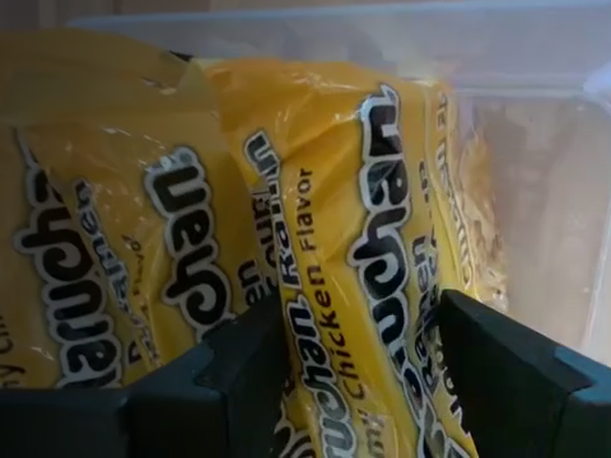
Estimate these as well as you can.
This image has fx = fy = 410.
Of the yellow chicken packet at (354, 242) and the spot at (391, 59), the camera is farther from the spot at (391, 59).
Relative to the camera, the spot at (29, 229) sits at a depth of ten centimetres.
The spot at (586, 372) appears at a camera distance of six centimetres.
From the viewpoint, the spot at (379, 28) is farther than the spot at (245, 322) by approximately nine centimetres.
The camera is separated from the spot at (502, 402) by seven centimetres.
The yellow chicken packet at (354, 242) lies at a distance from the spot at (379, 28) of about thirteen centimetres.
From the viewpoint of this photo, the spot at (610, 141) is fifteen centimetres away.
